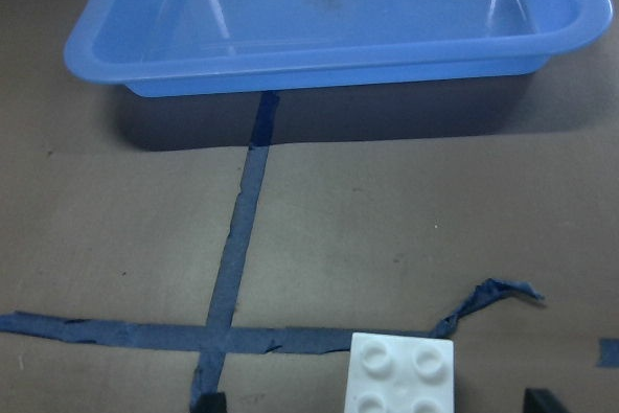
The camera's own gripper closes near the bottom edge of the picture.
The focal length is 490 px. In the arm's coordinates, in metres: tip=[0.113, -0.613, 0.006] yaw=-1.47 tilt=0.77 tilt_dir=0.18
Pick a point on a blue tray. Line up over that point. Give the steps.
Blue tray: at (314, 28)
Going straight down, the gripper lands at: (372, 403)
Offset right in the picture ≈ -0.020 m
Offset up in the picture ≈ 0.212 m
Picture right, in the arm's axes = (cos(yaw), sin(yaw)) = (cos(-1.47), sin(-1.47)) = (0.101, -0.995)
Picture up, in the arm's axes = (-sin(yaw), cos(yaw)) = (0.995, 0.101)
Move = offset right × picture right + offset up × picture up = -0.020 × (0.101, -0.995) + 0.212 × (0.995, 0.101) = (0.209, 0.041) m
Goal = tip + move = (0.113, -0.613) + (0.209, 0.041) = (0.322, -0.572) m
Length of the move = √(0.209² + 0.041²) = 0.213 m
Lined up before moving (within 0.02 m)? 0.213 ≥ 0.02, so no
